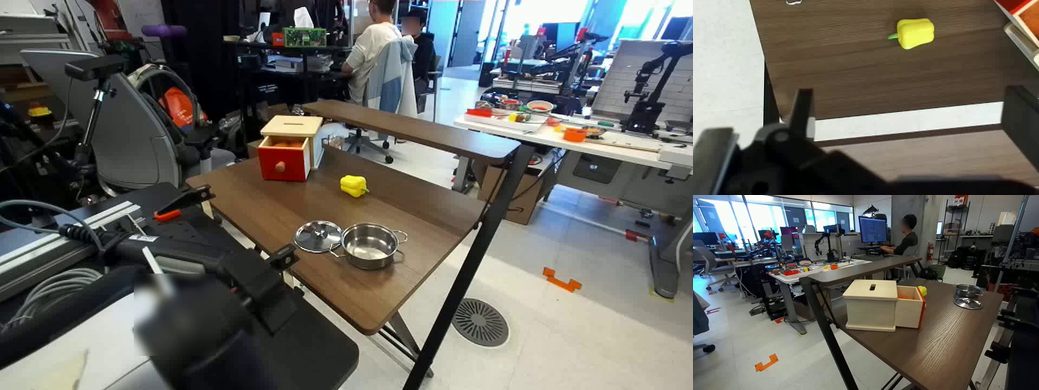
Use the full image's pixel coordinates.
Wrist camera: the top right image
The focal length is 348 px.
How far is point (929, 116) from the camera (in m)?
1.698
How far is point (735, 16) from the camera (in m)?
1.415
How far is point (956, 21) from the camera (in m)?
0.594
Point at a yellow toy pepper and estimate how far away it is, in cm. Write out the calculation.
Location: (915, 33)
Edge pixels: (889, 35), (934, 33)
Span in the image = √((934 - 889)² + (35 - 33)²) = 45 px
Actual span ≈ 7.7 cm
Distance = focal length × actual span / span in the image = 348 × 7.7 / 45 = 59.5 cm
